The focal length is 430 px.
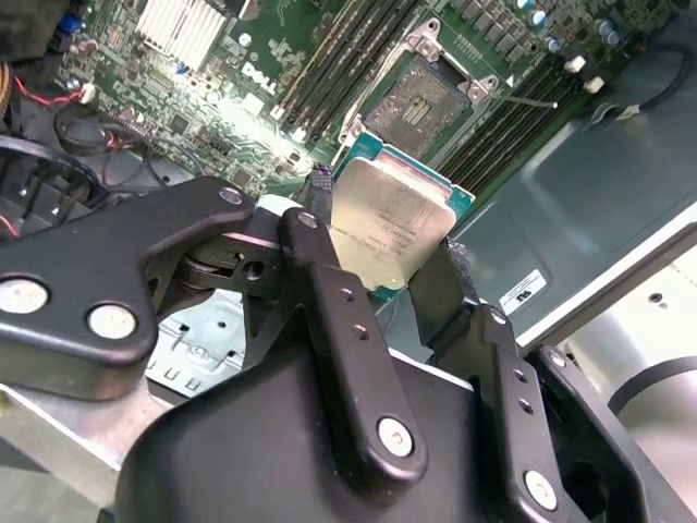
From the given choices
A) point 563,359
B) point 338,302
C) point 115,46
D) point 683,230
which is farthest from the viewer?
point 115,46

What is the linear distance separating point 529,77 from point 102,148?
1.011ft

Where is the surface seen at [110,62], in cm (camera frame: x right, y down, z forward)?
(-16.2, -13.5, 29.4)

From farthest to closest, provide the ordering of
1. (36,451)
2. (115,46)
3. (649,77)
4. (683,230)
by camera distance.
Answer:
(115,46) > (649,77) > (683,230) > (36,451)

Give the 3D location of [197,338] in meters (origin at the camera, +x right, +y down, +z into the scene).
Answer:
(-0.109, 0.058, 0.317)

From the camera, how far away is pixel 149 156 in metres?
0.332

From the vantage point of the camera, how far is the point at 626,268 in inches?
7.83

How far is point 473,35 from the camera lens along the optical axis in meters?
0.281

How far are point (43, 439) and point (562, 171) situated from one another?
0.310m

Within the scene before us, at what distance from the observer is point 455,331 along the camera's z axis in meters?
0.124

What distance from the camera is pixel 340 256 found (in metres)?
0.152

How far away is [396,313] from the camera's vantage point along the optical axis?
365mm

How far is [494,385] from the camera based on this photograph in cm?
8.8

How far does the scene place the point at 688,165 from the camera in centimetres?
20.7

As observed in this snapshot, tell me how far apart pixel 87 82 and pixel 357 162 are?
0.268 metres

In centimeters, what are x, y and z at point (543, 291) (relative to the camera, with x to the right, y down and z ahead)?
(11.0, 1.8, 24.0)

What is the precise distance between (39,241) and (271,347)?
0.046m

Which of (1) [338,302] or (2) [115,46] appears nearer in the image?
(1) [338,302]

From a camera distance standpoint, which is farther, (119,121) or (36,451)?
(119,121)

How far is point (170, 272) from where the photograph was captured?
8.9 cm

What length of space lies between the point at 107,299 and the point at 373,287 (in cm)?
10.6

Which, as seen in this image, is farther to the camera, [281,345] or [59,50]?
[59,50]

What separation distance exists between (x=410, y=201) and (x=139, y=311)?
0.310ft
